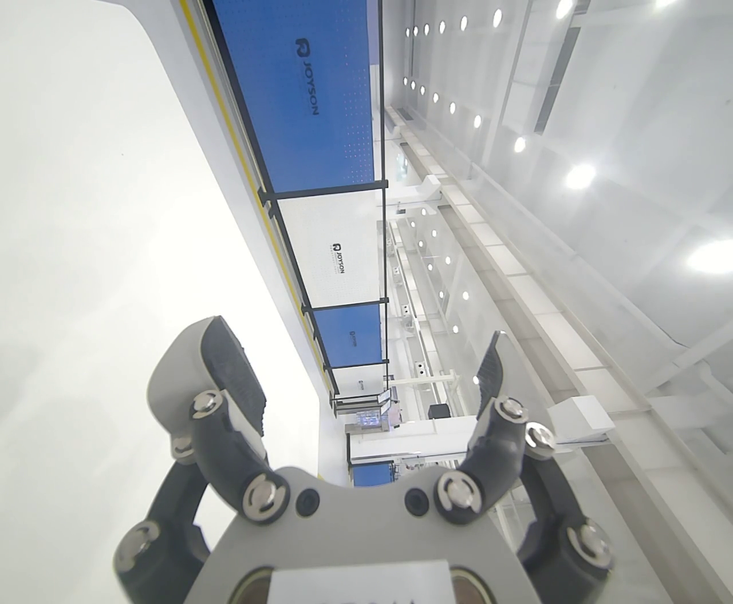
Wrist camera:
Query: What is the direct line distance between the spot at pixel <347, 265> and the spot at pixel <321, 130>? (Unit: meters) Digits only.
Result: 1.141
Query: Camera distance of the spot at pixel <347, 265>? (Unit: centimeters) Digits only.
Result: 266.2
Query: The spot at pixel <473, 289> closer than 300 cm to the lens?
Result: no
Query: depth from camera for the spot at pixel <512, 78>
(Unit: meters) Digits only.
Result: 3.860
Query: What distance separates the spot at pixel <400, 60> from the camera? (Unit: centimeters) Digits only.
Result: 686.4
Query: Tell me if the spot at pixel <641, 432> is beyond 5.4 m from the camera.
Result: no
